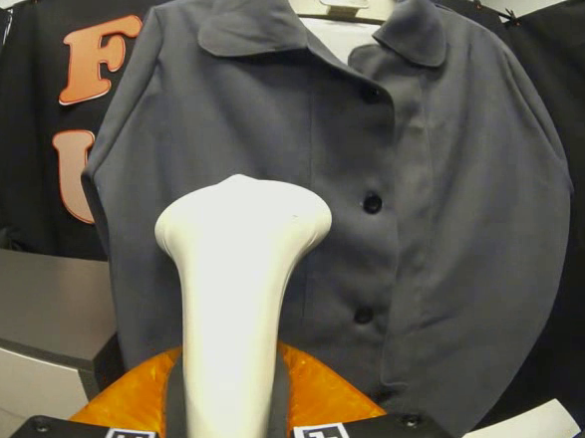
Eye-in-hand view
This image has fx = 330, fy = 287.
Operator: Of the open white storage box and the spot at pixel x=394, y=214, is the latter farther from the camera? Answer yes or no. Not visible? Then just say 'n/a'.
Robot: n/a
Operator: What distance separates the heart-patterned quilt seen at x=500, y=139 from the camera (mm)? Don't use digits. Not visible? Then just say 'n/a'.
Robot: n/a
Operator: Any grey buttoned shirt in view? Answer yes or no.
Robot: Yes
